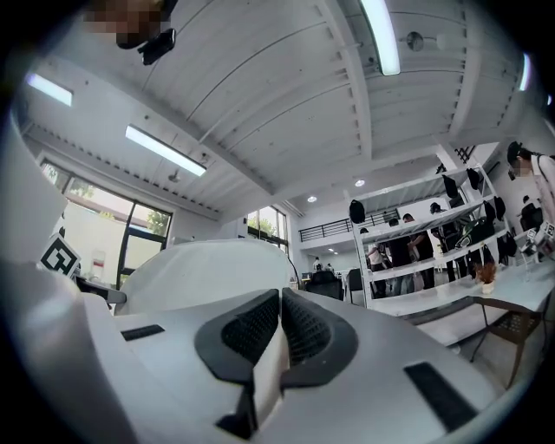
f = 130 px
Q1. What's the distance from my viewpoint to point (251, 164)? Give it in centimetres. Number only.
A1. 216.7

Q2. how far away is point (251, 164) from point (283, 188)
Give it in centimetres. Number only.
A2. 83.9

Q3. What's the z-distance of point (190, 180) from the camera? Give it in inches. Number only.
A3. 90.6

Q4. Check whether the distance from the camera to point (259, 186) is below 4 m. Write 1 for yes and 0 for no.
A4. 1

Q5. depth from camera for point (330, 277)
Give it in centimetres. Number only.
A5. 180.4

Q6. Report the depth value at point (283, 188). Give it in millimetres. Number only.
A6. 2701

